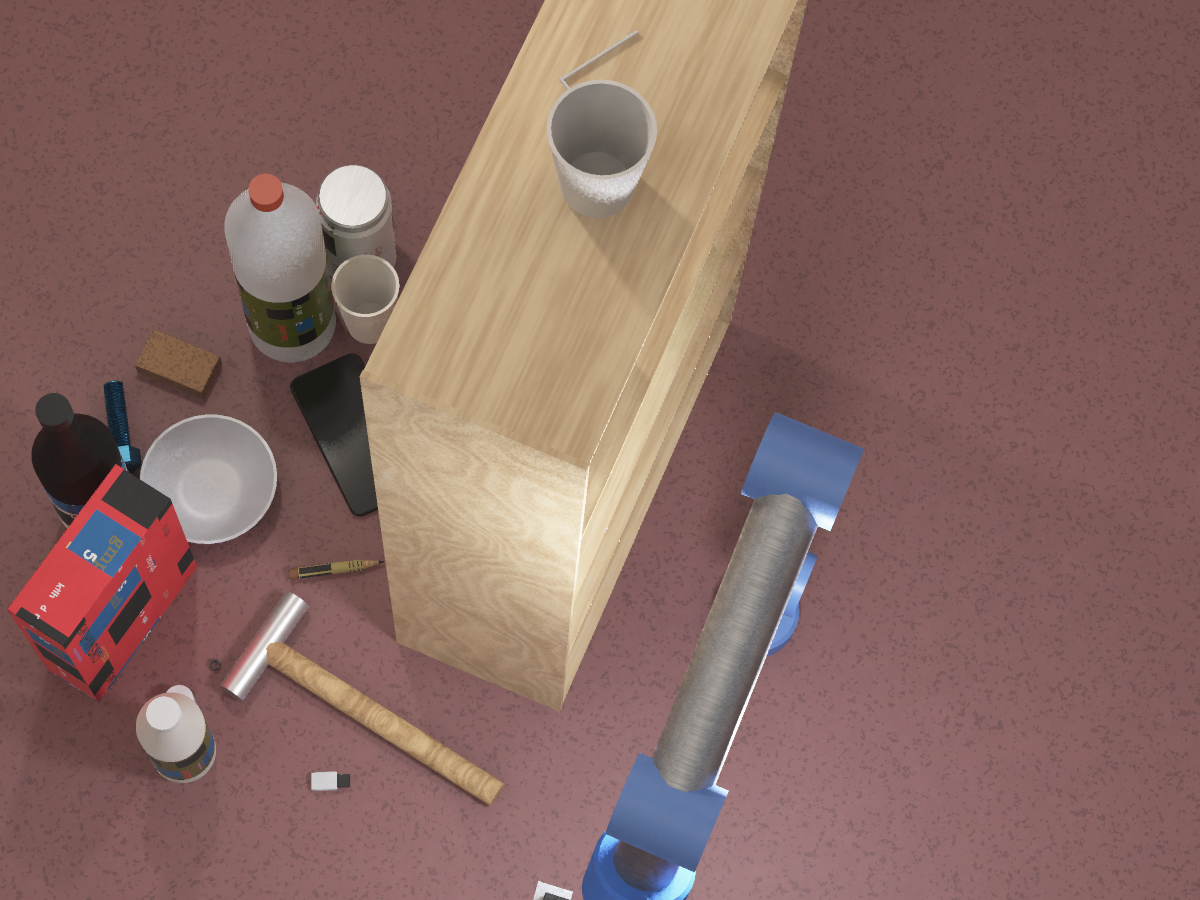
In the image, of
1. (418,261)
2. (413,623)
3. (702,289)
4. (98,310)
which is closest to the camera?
(418,261)

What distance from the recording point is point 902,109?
103.20 inches

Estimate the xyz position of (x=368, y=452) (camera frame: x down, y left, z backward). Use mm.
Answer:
(2, 227, -2465)

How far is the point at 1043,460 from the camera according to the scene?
2500mm

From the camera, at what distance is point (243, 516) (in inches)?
95.96

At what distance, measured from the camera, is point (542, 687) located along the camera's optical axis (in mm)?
2336

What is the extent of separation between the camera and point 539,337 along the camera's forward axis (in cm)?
174.9

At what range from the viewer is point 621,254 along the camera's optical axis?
1.772 meters

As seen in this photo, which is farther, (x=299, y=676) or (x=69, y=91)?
(x=69, y=91)

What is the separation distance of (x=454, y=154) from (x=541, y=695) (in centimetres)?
58.4

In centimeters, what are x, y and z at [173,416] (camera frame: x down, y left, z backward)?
(-3.3, 42.0, -247.8)

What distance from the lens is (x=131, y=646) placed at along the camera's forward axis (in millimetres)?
2374

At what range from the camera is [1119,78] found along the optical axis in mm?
2643

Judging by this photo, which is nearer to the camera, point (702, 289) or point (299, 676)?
point (702, 289)

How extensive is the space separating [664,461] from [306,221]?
17.45 inches

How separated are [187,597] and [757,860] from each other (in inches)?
23.58

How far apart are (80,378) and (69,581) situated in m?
0.348
